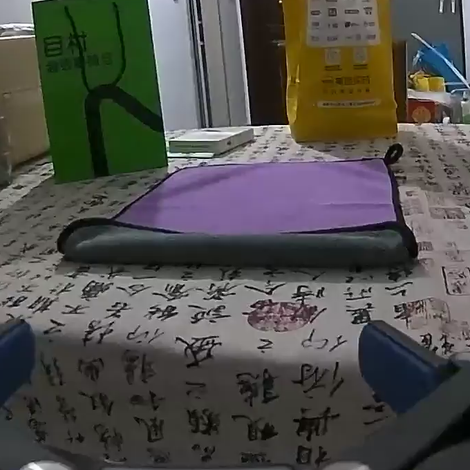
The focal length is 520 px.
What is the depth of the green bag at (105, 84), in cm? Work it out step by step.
Actual size ≈ 16.8 cm
Edges: (42, 92), (156, 78)
Apparent size = sqrt((156 - 42)^2 + (92 - 78)^2) = 115 px
Distance from the camera = focal length * actual size / apparent size = 520 * 16.8 / 115 = 76.0 cm
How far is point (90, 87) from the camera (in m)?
0.71
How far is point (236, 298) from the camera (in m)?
0.35
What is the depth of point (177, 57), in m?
3.62
